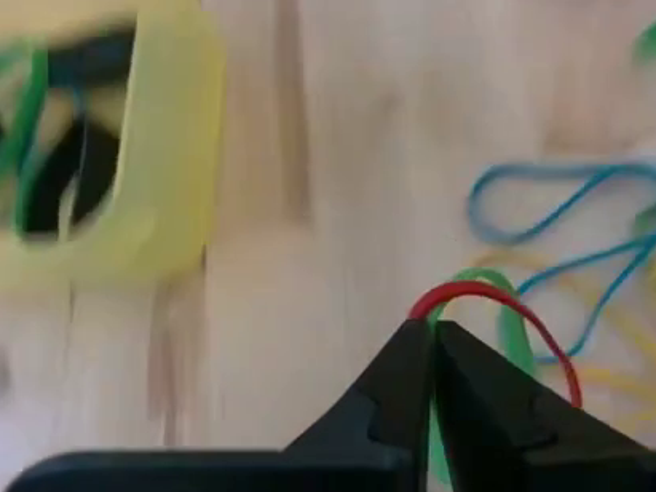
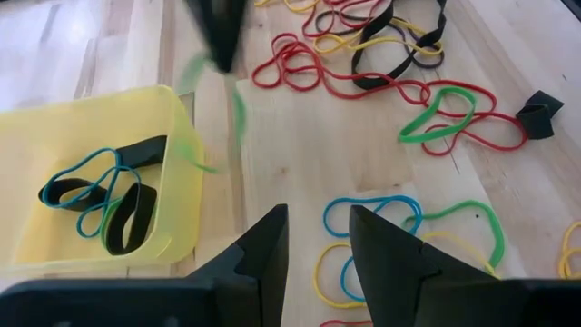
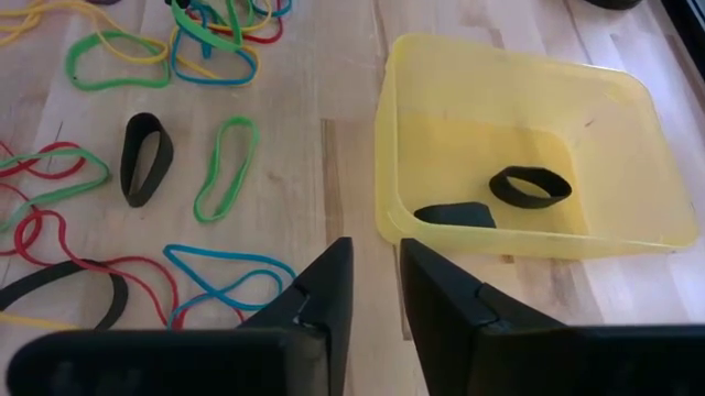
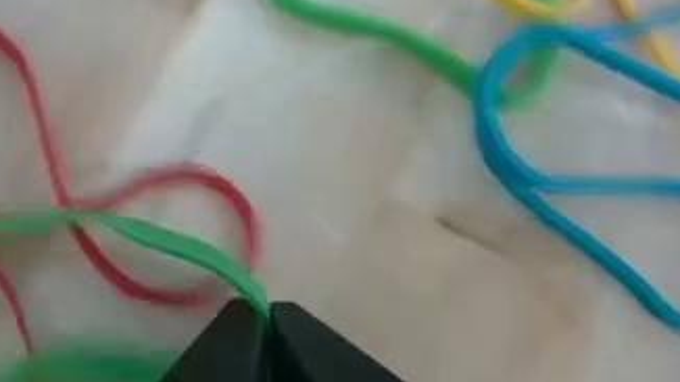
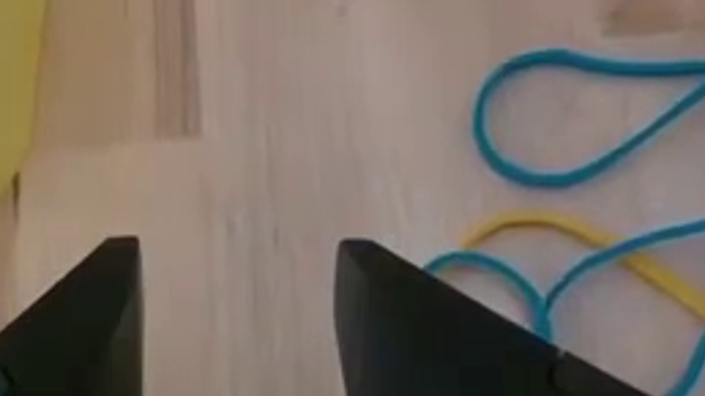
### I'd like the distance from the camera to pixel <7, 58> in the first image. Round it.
10 in

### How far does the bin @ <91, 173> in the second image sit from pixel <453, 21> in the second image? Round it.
15 in

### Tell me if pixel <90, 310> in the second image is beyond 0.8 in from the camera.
yes

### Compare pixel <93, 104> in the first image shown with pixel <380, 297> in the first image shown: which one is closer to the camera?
pixel <380, 297> in the first image shown

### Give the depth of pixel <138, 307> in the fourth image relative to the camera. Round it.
4 in

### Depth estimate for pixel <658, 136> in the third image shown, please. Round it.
9 in

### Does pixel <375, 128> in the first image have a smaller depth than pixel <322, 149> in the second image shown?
yes

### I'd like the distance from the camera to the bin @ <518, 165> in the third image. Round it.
11 in

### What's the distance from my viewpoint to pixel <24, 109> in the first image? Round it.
9 in

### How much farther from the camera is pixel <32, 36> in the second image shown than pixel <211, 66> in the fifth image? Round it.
8 in

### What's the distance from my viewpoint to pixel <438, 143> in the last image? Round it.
8 in

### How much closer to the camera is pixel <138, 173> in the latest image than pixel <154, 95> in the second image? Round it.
1 in

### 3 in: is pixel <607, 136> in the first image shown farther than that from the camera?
yes

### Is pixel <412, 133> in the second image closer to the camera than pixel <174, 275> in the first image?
no

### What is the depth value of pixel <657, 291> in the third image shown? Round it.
10 in

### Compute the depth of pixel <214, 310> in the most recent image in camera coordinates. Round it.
7 in

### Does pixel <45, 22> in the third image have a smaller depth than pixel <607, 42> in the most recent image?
no

